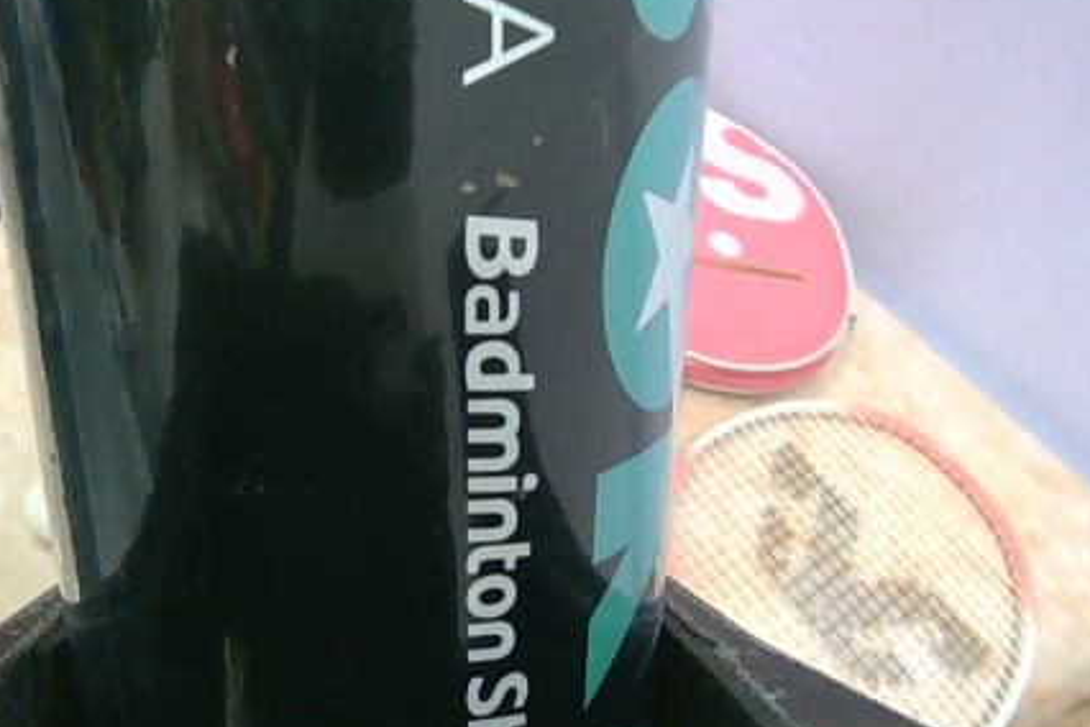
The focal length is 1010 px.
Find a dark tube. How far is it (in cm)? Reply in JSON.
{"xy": [346, 88], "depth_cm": 7.0}
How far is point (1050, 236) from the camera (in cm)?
58.1
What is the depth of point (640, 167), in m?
0.08
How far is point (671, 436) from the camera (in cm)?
9.7
